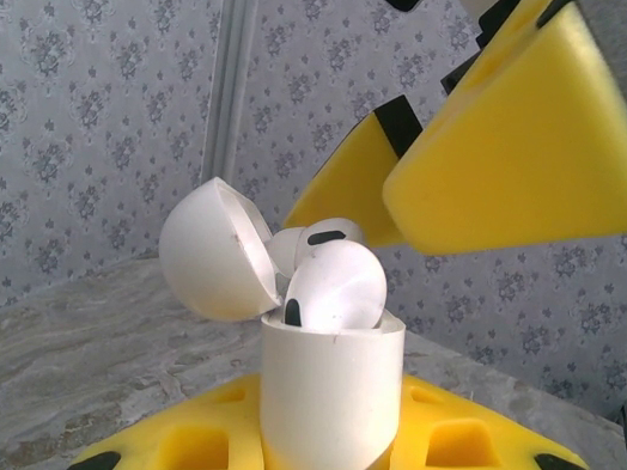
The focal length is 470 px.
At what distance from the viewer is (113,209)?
692 millimetres

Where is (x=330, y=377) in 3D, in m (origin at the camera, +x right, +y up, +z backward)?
(0.002, -0.020, -0.065)

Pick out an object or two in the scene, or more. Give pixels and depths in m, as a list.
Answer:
- white charging case (330,401): 0.065 m

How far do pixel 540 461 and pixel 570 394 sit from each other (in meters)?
0.692

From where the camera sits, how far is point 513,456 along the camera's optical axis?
6.6cm

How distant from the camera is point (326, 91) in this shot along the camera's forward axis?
0.709 metres

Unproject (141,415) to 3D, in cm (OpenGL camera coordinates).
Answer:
(-16.7, -17.6, -45.6)

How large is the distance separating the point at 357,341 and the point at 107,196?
2.248 feet

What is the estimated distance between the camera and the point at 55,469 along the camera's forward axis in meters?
0.385

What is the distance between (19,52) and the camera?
501 mm

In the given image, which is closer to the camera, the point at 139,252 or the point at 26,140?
the point at 26,140

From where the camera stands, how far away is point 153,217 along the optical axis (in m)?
0.775

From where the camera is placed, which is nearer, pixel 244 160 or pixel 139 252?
pixel 139 252

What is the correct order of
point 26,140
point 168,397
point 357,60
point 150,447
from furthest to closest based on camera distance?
point 357,60 > point 26,140 > point 168,397 > point 150,447

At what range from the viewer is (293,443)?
67 mm

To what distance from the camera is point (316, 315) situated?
0.228 feet

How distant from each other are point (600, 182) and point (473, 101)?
1.9 cm

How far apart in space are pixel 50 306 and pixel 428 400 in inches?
23.74
